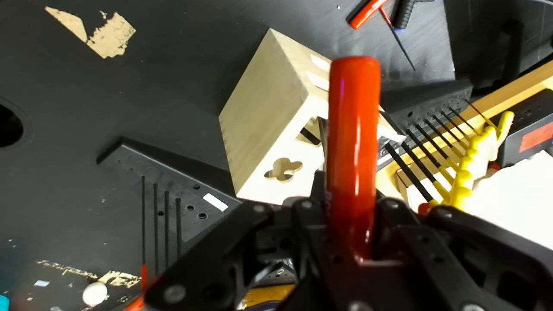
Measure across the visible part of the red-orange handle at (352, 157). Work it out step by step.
Actual size ≈ 1.9 cm
Opposite edges: (326, 156), (377, 158)
Size in pixels = √((377 - 326)² + (158 - 156)²) = 51 px
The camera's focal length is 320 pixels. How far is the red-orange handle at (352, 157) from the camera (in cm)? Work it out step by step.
Distance = focal length · actual size / size in pixels = 320 · 1.9 / 51 = 11.9 cm
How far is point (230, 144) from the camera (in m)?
0.379
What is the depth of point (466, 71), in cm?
153.6
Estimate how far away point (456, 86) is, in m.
0.497
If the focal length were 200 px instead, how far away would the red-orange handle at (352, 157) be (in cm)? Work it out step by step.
Distance = focal length · actual size / size in pixels = 200 · 1.9 / 51 = 7.5 cm
